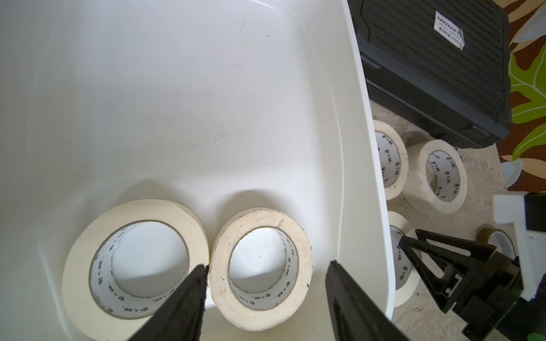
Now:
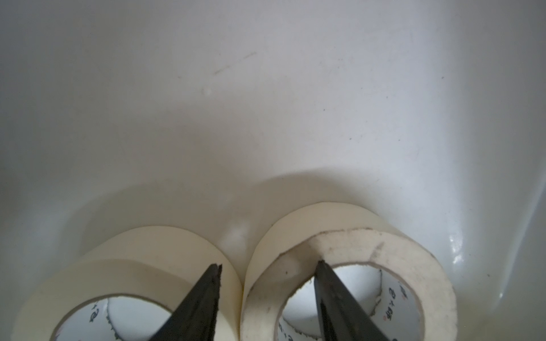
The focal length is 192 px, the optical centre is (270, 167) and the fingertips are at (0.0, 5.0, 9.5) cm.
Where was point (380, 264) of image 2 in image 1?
[281, 229]
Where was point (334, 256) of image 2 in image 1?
[263, 221]
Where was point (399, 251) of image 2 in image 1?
[289, 224]
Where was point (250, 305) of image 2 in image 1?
[220, 241]
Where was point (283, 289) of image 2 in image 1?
[238, 234]
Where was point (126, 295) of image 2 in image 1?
[154, 221]
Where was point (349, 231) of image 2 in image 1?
[270, 211]
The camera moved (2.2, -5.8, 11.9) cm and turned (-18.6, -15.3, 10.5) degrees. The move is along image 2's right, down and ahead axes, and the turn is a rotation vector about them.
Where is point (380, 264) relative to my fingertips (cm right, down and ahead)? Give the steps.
In image 1: (281, 229)
Lens distortion: small
Without the rotation = (281, 229) rotated by (18.6, 15.3, -10.5) degrees = (339, 158)
Shift in y = 158 - 264 = -106 px
Pixels from centre = 158 - 167 = -9 px
Depth = (focal length * move down - pixels from centre * move ahead) / shift = (192 * (-5.8) - (-9) * 11.9) / (-106) = (-1113.6 - (-107.1)) / (-106) = -1006.5 / (-106) = 9.5 cm
Right of the camera: about 5.4 cm
Down from the camera: about 4.5 cm
Offset = (right, down, depth) - fingertips = (5.4, 4.5, 9.5) - (0.0, 5.0, 9.5) = (5.4, -0.5, 0.0) cm
If I closed now, would that point be between the fingertips? no
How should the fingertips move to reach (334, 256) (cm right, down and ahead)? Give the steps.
In image 1: (263, 221)
Lens distortion: small
Without the rotation = (263, 221) rotated by (18.6, 15.3, -10.5) degrees = (319, 154)
Shift in y = 154 - 256 = -102 px
Pixels from centre = 154 - 167 = -13 px
Depth = (focal length * move down - pixels from centre * move ahead) / shift = (192 * (-5.8) - (-13) * 11.9) / (-102) = (-1113.6 - (-154.7)) / (-102) = -958.9 / (-102) = 9.4 cm
Right of the camera: about 3.1 cm
Down from the camera: about 4.1 cm
Offset = (right, down, depth) - fingertips = (3.1, 4.1, 9.4) - (0.0, 5.0, 9.5) = (3.1, -0.9, -0.1) cm
If I closed now, would that point be between the fingertips? maybe
